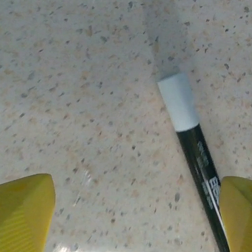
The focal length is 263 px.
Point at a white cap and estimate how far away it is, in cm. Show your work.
Pixel: (179, 102)
Edges: (171, 76), (189, 129)
Apparent span = √((189 − 171)² + (129 − 76)²) = 56 px
Actual span ≈ 3.1 cm
Depth = focal length × actual span / apparent span = 263 × 3.1 / 56 = 14.6 cm
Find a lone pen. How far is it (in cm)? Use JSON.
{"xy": [203, 168], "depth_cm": 14.8}
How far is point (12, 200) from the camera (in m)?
0.070
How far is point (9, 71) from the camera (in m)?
0.149
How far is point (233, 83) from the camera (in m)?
0.164
